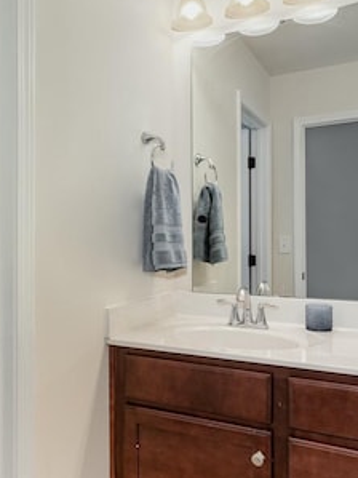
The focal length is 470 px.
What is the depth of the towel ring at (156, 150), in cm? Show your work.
Edge pixels: (148, 131), (167, 169)
Physical size ≈ 17.2 cm
Size in pixels = √((167 − 148)² + (169 − 131)²) = 42 px
Distance = focal length × physical size ÷ size in pixels = 470 × 17.2 ÷ 42 = 192.5 cm
